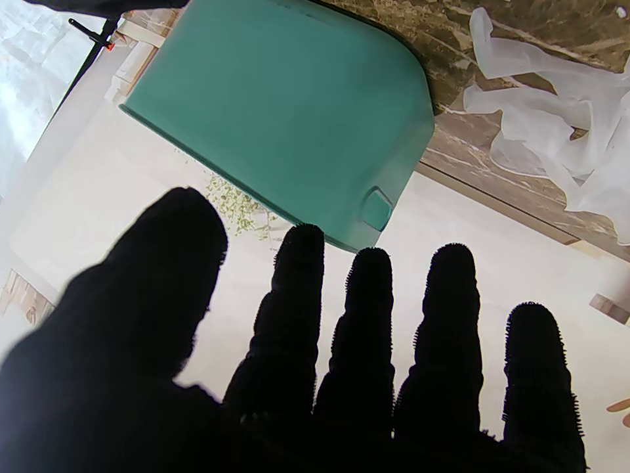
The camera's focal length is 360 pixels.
How much distance separates the camera from pixel [262, 21]? I need it in centimetres. Roughly is fine.
around 27 cm
Any idea how far pixel [529, 142] is from pixel [487, 285]? I need it in centimetres. Roughly is fine.
around 35 cm
Pixel [448, 200] and pixel [328, 163]: which is further from the camera?
pixel [448, 200]
Compute the depth of the container near [300, 111] in camera coordinates. I need it in centimetres. Roughly is fine.
around 25 cm
